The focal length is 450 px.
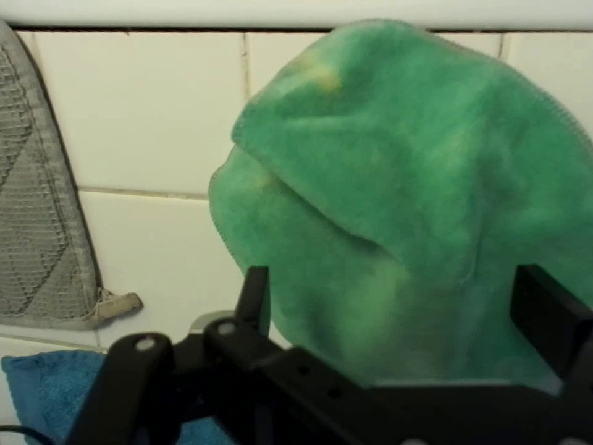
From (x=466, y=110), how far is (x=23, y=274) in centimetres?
26.2

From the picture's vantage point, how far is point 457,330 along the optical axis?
171mm

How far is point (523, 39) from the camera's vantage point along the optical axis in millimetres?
184

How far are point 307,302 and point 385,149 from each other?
6.8 centimetres

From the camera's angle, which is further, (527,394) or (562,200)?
(562,200)

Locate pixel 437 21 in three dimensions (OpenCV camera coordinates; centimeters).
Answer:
(5.9, -8.5, 19.0)

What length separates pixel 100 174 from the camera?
0.25m

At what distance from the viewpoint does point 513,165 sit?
16.0 cm

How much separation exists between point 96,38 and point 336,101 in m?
0.14

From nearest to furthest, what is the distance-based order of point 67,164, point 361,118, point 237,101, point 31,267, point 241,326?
point 241,326 < point 361,118 < point 237,101 < point 67,164 < point 31,267

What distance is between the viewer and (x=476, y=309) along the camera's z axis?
0.17 meters

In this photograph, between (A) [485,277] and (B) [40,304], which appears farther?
(B) [40,304]

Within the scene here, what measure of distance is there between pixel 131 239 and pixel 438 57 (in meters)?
0.19

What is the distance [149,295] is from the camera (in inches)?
10.73

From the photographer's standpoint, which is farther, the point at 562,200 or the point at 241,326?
the point at 562,200

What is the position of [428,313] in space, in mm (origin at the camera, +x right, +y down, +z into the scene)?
(49, 34, 167)

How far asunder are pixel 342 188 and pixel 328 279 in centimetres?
3.8

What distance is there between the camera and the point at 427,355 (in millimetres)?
175

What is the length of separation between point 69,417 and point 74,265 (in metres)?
0.12

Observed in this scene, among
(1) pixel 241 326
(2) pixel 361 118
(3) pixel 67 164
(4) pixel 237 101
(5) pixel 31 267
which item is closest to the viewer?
(1) pixel 241 326

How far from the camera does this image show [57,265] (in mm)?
269

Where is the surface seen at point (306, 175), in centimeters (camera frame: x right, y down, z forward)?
(0.4, -1.7, 16.2)

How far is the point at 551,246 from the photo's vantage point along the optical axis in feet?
0.54
